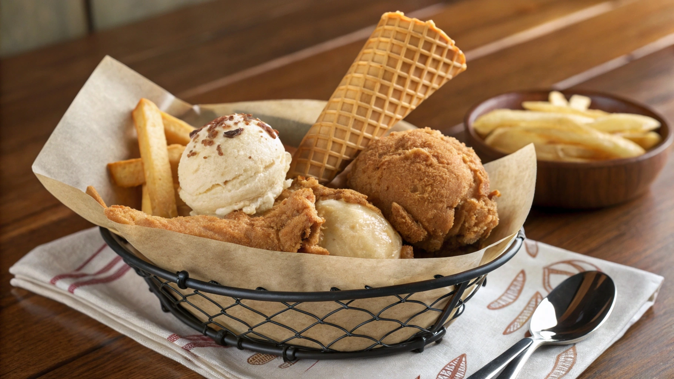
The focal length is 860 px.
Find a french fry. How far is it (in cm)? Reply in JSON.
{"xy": [543, 145], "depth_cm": 56.9}
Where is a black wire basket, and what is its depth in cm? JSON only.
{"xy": [329, 322], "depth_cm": 41.8}
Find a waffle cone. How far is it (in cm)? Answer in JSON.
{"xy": [378, 92], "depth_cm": 51.7}
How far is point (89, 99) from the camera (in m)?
0.528
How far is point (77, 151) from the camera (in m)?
0.504
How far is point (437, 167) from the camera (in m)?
0.467
